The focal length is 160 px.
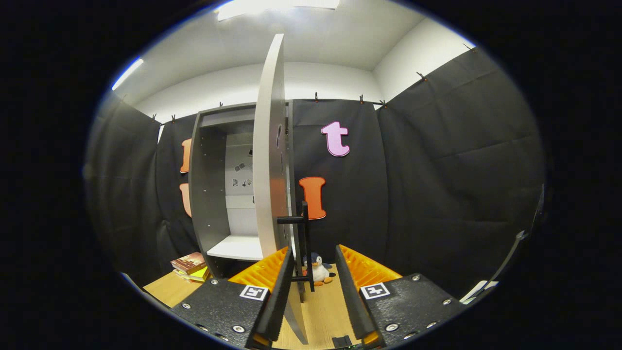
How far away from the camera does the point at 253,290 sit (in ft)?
0.208

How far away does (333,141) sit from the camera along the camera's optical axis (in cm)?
101.3

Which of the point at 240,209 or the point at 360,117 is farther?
the point at 360,117

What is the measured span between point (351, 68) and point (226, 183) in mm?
1793

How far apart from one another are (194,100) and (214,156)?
41.58 inches

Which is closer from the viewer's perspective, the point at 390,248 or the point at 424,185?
the point at 424,185

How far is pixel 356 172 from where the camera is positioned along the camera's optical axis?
101.1cm

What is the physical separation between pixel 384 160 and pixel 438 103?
0.589 metres

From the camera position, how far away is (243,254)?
0.471 m

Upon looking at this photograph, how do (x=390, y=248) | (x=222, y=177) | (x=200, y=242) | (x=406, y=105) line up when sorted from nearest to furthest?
1. (x=200, y=242)
2. (x=222, y=177)
3. (x=406, y=105)
4. (x=390, y=248)

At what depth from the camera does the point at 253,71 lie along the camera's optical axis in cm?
108.1

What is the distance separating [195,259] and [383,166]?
4.538 ft

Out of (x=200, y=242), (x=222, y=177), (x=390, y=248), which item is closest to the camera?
(x=200, y=242)

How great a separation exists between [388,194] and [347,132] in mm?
560

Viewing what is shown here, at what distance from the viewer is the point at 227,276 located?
20.21 inches

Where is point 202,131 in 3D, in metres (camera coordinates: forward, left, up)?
(0.472, 0.434, 0.218)

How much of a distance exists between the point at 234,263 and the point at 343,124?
47.13 inches

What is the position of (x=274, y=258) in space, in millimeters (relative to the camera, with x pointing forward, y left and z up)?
(118, 35, -75)

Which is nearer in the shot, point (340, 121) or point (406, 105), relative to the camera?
point (406, 105)

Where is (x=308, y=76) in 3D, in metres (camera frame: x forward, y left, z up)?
(1.211, 0.067, 1.152)

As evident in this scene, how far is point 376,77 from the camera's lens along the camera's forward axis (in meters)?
1.329

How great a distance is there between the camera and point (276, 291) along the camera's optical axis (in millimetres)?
71

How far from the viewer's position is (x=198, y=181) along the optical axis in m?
0.468
